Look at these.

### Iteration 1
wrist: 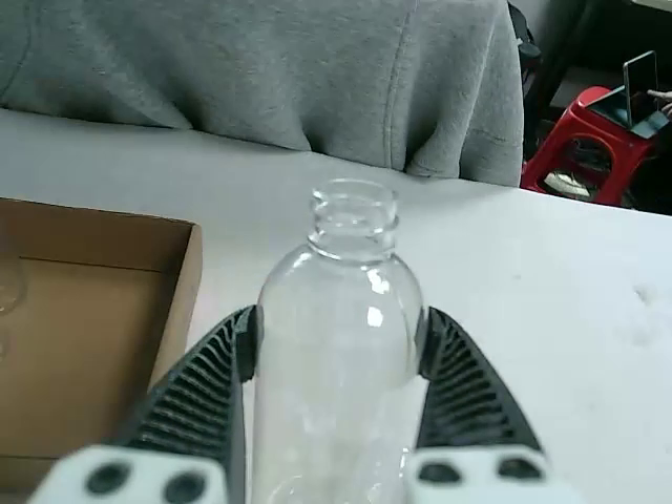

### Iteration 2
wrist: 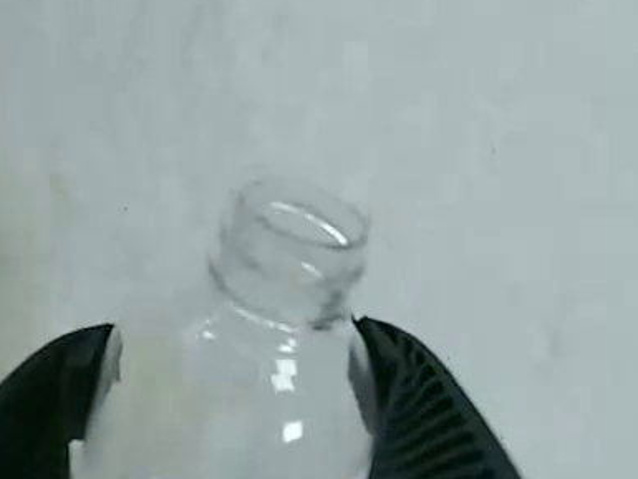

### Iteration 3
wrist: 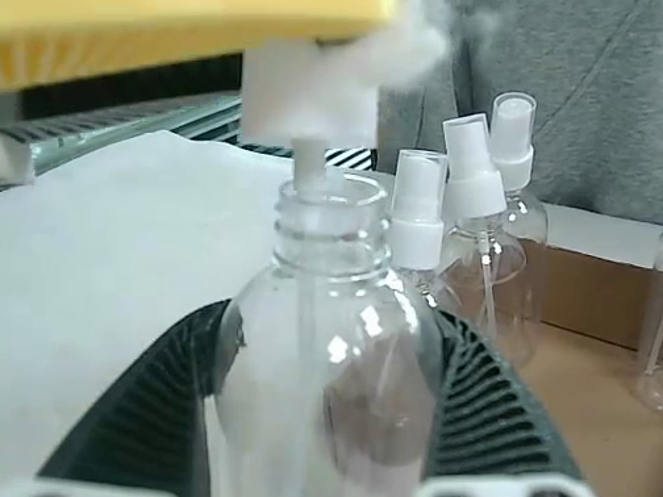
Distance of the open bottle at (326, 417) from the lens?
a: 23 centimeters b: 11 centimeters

b

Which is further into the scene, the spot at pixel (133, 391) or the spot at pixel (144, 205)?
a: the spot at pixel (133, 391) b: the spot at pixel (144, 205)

b

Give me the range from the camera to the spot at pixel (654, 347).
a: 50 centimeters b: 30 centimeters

b

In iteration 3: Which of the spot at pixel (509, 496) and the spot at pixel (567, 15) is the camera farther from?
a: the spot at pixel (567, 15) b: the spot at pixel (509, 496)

a

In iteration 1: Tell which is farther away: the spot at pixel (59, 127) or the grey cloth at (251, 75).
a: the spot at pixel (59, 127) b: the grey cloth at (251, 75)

a

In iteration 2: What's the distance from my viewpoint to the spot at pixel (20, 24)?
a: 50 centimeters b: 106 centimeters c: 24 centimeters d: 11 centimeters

c

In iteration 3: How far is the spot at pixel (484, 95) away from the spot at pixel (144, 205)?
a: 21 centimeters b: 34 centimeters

b

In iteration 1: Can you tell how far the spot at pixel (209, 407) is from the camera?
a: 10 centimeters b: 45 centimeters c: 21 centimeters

a

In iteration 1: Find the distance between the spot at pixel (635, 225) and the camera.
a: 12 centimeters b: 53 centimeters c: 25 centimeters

b

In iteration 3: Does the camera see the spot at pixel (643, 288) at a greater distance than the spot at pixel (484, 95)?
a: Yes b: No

b

